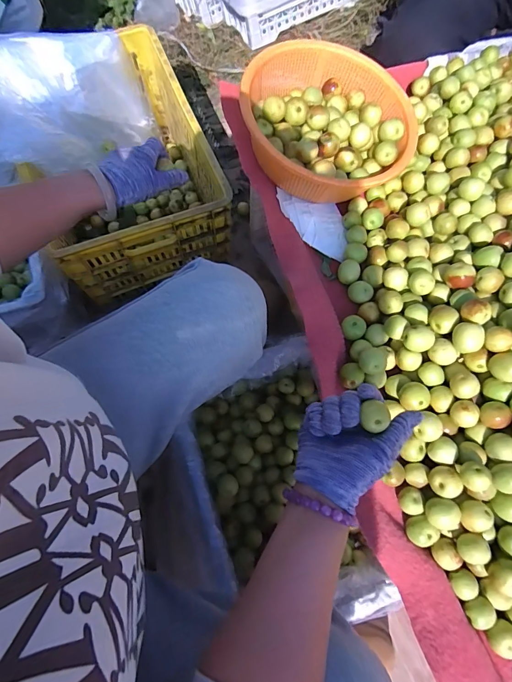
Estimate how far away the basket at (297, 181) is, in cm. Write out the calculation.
Opposite edges: (244, 121), (417, 121)
Actual size ≈ 26.3 cm
Apparent size = 417 - 244 = 173 px
Focal length ≈ 370 px
Depth = focal length * actual size / apparent size = 370 * 26.3 / 173 = 56.2 cm
